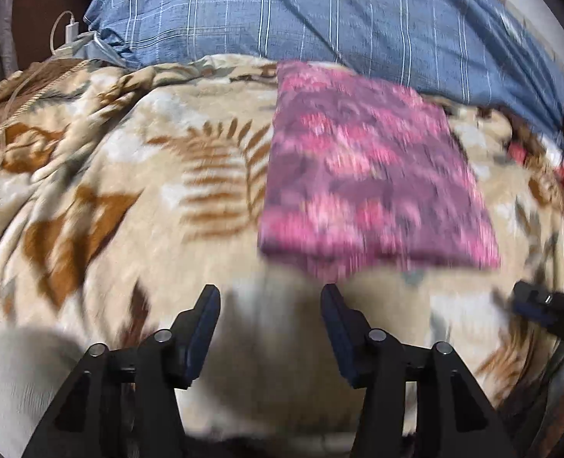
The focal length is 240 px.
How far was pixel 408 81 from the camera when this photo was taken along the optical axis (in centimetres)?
36.1

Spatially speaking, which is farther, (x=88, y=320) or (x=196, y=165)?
(x=196, y=165)

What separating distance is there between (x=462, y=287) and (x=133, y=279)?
0.766 feet

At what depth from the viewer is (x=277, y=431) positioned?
9.5 centimetres

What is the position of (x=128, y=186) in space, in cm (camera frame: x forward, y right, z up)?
(16.3, -12.4, 3.5)

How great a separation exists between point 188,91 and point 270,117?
0.346 ft

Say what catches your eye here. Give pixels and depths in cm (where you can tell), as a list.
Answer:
- blue checked pillow (320,22)
- beige leaf-print blanket (135,192): 16.1 cm

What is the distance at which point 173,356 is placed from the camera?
0.217 feet

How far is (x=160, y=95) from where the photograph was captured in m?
0.208

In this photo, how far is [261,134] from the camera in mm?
209

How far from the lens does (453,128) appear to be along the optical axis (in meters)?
0.324

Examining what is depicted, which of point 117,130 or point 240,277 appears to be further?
point 117,130

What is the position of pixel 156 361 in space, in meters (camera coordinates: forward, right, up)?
(0.060, -0.040, -0.043)

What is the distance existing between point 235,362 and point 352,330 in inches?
2.67

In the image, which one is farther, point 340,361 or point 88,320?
point 88,320

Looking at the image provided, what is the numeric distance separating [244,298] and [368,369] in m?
0.080

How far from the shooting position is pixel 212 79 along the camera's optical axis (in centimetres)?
28.1

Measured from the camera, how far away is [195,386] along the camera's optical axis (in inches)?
4.02
